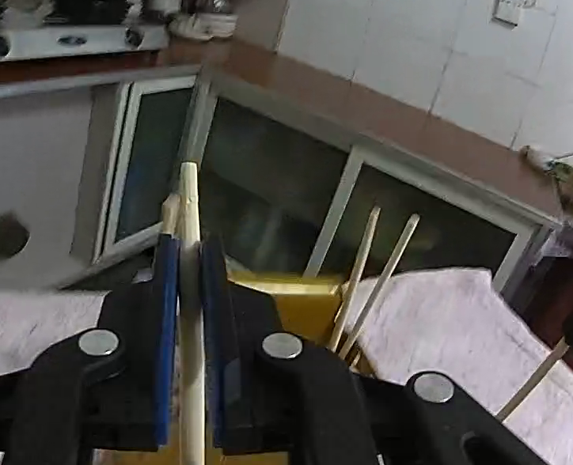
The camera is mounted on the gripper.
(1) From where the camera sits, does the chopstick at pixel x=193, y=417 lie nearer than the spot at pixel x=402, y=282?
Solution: yes
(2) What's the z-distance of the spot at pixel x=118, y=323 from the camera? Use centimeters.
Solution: 9.1 cm
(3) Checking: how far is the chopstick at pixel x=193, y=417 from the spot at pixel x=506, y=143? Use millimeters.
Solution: 1743 mm
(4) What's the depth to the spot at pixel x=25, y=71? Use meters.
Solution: 0.891 m
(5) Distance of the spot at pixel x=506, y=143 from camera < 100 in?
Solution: yes
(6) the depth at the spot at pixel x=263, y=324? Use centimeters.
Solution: 9.3 cm
